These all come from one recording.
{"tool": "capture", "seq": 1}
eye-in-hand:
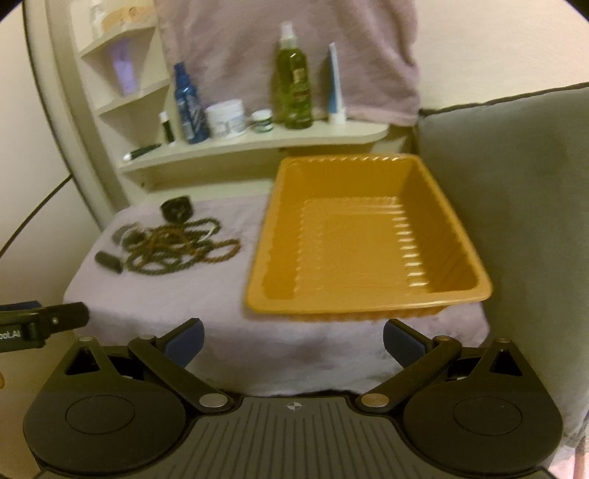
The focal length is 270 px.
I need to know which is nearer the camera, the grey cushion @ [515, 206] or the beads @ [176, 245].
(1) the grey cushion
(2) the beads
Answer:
1
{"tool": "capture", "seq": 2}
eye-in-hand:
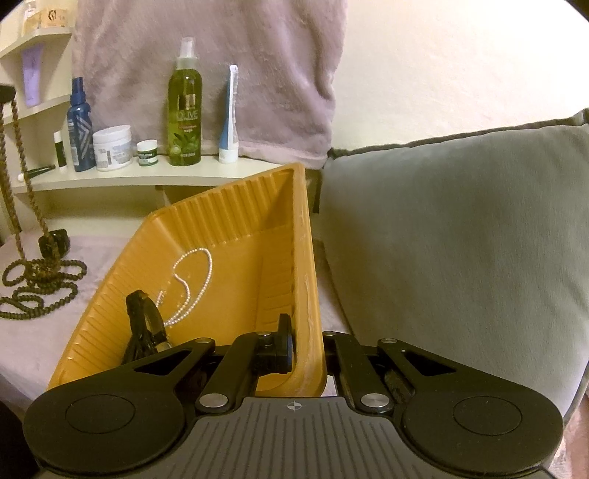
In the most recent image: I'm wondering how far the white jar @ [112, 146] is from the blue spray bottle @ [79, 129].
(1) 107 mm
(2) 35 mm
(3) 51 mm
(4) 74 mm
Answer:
4
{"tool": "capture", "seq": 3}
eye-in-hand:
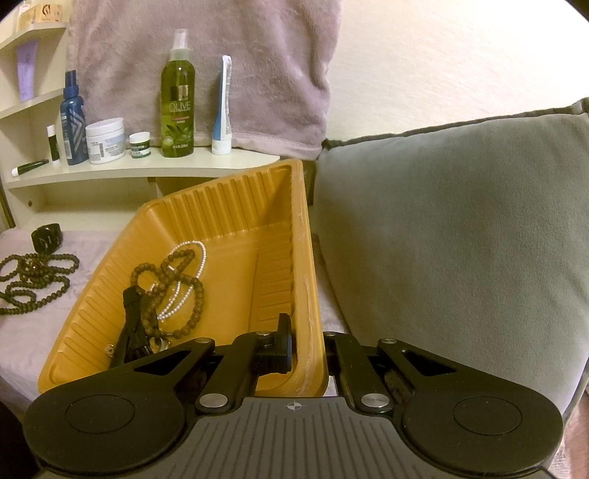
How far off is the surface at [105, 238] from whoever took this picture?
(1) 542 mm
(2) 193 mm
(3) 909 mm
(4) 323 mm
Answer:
4
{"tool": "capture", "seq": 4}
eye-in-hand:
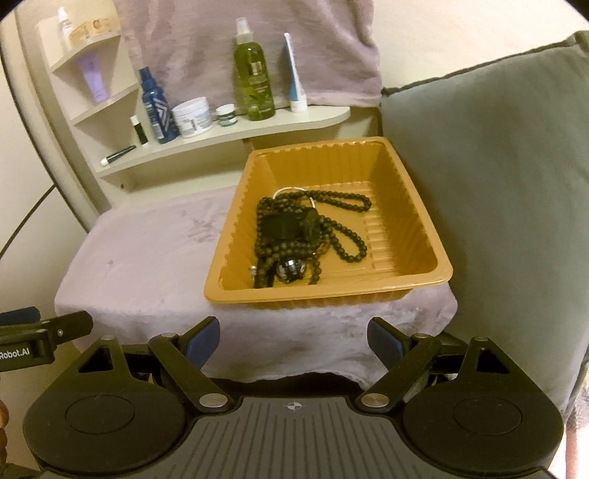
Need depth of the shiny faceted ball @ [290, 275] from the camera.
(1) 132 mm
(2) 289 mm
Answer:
2
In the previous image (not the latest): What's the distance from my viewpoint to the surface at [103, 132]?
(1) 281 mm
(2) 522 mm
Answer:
1
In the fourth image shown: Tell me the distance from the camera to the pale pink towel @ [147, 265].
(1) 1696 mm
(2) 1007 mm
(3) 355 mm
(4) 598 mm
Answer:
3
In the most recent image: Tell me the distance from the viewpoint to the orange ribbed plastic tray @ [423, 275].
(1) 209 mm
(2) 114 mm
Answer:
1
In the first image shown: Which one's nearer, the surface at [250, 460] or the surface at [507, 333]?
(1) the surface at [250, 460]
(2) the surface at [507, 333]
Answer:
1
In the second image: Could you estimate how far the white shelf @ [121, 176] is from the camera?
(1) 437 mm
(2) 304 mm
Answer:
2
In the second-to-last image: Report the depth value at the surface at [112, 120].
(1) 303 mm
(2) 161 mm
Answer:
1
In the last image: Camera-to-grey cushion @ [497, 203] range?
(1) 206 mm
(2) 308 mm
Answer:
1
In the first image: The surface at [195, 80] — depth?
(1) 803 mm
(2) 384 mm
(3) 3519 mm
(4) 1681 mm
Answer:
2
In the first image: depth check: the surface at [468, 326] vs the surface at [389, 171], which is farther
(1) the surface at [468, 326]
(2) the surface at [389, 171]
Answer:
2
